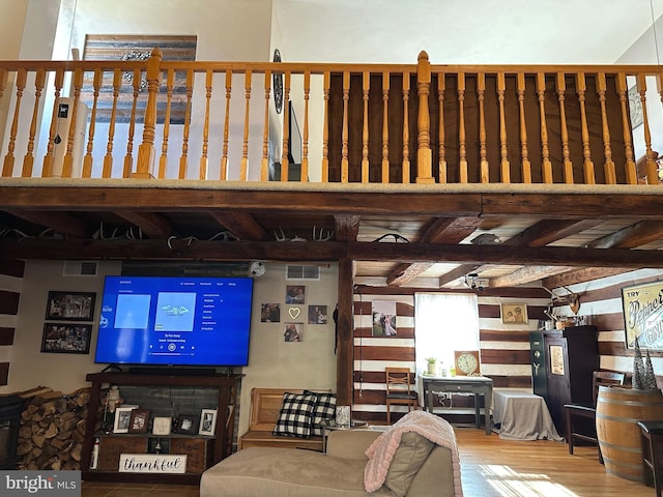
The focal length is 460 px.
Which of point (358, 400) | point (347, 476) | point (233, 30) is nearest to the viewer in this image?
point (347, 476)

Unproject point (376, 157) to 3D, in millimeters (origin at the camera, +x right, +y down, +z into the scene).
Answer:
(324, -653, 3301)

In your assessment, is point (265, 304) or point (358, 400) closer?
point (265, 304)

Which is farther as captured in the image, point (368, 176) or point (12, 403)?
point (12, 403)

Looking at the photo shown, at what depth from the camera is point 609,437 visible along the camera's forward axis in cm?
465

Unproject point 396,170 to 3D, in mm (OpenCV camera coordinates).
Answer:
(459, -554, 3248)

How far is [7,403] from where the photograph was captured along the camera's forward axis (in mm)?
3912

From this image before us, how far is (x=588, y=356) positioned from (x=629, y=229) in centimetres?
288

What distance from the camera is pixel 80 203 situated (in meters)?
3.03

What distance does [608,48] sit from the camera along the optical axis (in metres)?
5.88

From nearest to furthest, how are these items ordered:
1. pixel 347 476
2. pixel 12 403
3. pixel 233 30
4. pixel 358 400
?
pixel 347 476, pixel 12 403, pixel 233 30, pixel 358 400

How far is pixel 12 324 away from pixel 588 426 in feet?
22.4

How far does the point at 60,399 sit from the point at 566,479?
16.2 ft

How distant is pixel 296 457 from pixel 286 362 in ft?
4.21

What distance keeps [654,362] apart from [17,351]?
21.9 feet

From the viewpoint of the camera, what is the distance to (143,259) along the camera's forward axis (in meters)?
4.50

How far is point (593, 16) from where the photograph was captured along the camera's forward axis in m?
5.34

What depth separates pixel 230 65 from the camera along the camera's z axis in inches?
126

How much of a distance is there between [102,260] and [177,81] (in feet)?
6.65

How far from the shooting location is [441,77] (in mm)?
3139

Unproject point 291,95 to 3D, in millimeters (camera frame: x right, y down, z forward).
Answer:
(-539, -2063, 6191)

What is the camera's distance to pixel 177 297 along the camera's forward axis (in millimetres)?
4355

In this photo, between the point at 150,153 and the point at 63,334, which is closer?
the point at 150,153
